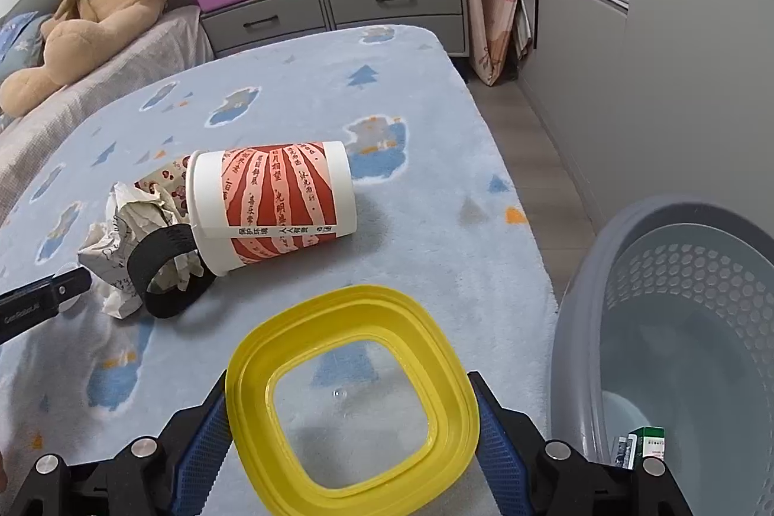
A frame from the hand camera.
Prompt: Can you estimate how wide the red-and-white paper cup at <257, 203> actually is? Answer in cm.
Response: About 8 cm, judging by the image.

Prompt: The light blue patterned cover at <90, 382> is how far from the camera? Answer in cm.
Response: The depth is 18 cm.

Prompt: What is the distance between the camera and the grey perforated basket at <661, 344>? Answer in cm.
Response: 24 cm.

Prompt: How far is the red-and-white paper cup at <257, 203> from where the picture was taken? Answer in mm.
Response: Estimated at 165 mm.

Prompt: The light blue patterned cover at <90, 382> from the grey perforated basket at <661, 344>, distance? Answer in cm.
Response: They're about 46 cm apart.

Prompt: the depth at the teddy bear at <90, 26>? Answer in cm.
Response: About 57 cm.

